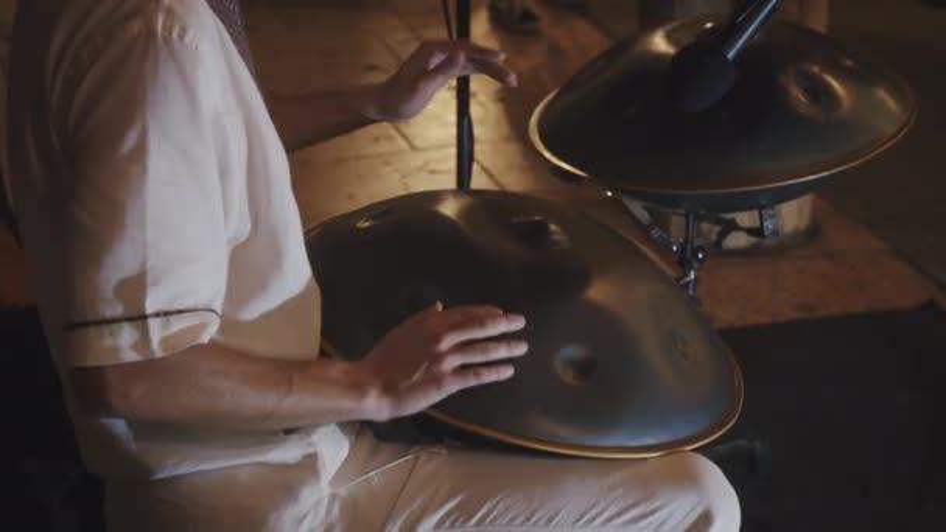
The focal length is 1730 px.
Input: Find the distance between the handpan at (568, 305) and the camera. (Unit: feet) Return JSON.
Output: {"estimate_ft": 6}
